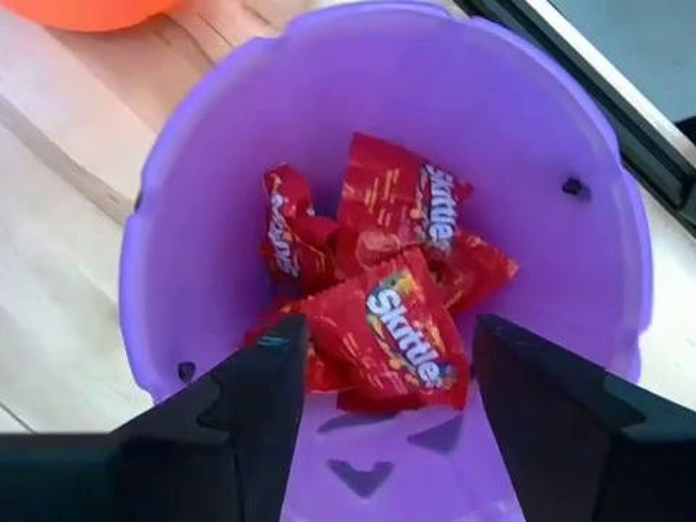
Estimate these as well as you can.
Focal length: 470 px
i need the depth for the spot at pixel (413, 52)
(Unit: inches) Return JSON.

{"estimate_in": 7}

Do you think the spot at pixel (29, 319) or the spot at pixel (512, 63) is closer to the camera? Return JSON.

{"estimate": "spot at pixel (512, 63)"}

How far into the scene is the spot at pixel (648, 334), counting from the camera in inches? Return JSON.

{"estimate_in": 11}

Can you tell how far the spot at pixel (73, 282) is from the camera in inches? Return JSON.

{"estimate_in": 11}

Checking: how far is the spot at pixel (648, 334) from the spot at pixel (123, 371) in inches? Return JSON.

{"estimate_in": 13}

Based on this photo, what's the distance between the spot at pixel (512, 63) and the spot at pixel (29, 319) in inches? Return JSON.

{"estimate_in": 11}

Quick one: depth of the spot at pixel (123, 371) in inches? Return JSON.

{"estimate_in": 11}

